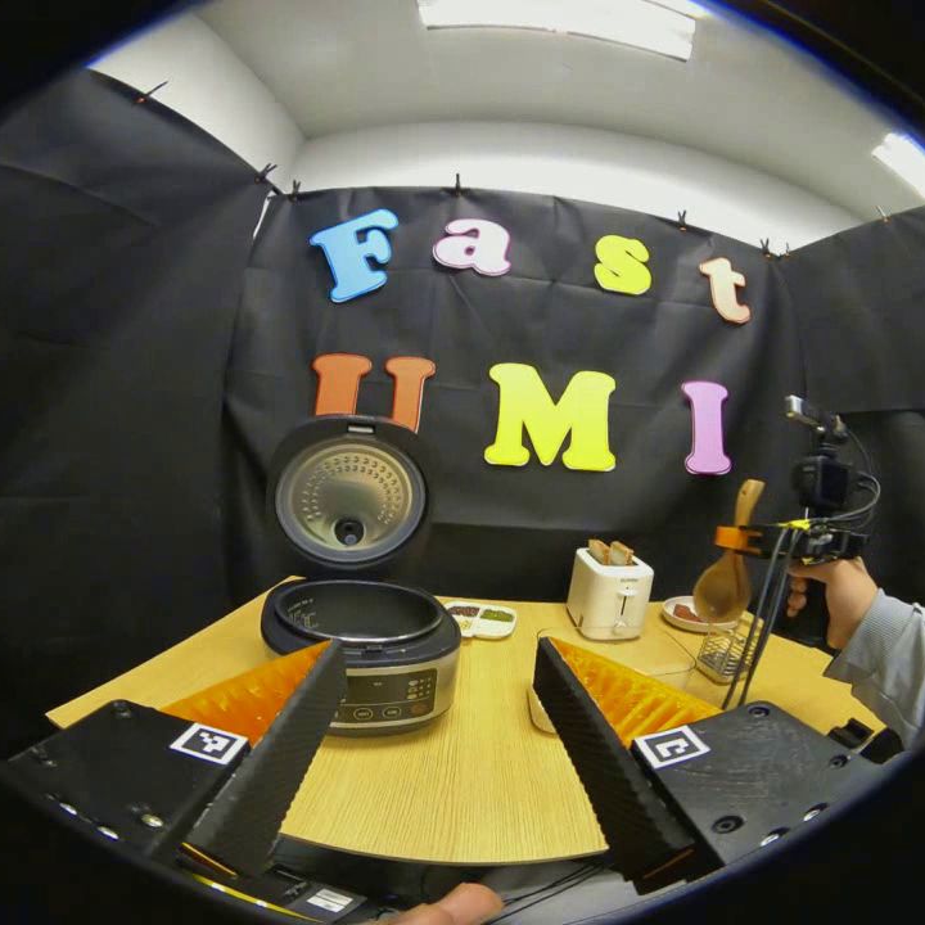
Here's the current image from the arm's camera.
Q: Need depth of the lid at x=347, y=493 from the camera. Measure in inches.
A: approximately 21.3 in
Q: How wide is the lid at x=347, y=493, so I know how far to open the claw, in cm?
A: approximately 21.2 cm
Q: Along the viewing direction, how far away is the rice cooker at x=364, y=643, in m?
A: approximately 0.368 m
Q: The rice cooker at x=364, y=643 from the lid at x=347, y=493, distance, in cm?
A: approximately 24.0 cm
